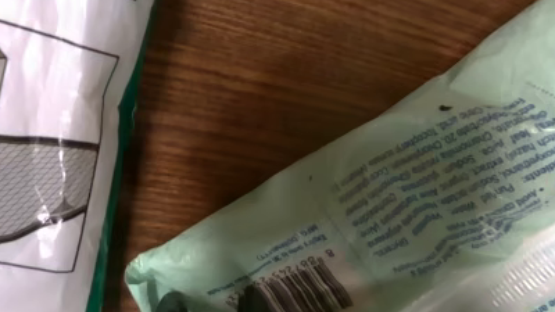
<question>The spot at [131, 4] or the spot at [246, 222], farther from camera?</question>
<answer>the spot at [246, 222]</answer>
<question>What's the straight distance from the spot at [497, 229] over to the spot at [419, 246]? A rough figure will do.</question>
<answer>0.02 m</answer>
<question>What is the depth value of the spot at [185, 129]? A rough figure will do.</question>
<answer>0.09 m</answer>
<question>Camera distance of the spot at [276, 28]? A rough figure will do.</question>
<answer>0.10 m</answer>
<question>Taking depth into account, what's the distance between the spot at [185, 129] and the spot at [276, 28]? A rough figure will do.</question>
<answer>0.03 m</answer>
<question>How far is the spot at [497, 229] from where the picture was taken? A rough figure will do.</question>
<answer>0.12 m</answer>
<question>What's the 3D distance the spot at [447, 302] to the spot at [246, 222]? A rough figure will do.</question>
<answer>0.06 m</answer>
